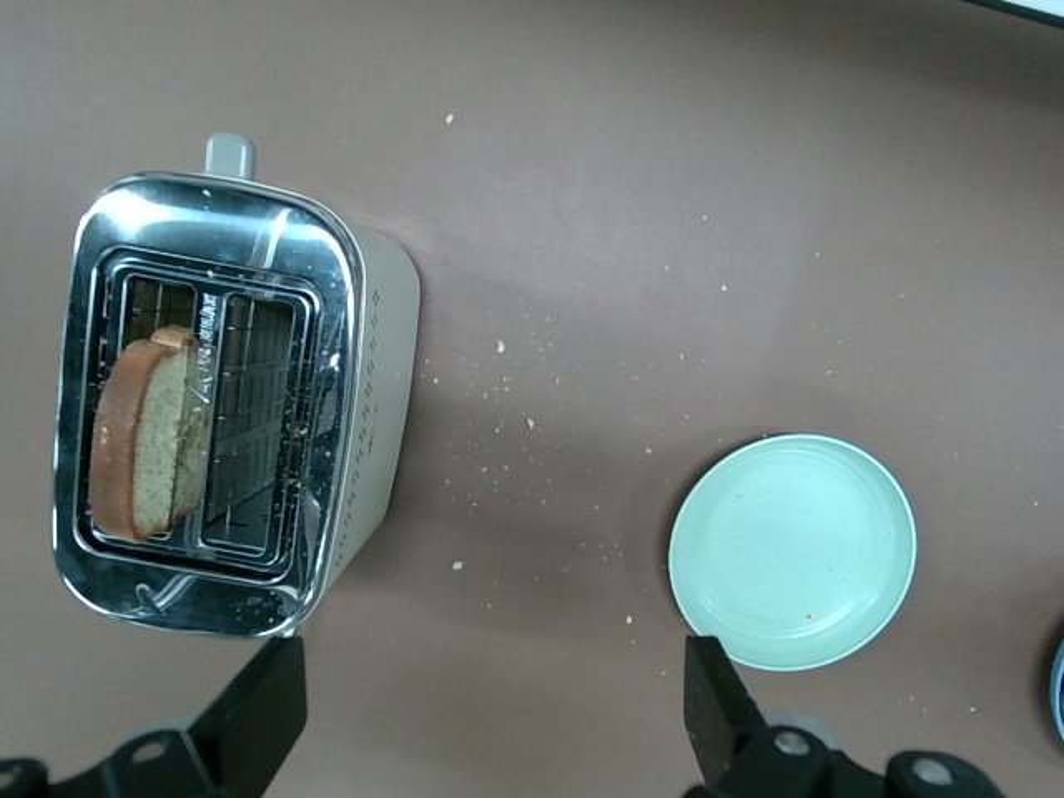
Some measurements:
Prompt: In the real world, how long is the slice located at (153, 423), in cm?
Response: 10.5 cm

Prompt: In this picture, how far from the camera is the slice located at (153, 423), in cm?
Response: 30.6 cm

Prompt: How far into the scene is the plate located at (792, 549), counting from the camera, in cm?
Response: 53.0 cm

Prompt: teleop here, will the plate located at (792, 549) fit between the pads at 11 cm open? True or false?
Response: False

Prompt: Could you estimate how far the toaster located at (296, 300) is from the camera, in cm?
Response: 32.8 cm

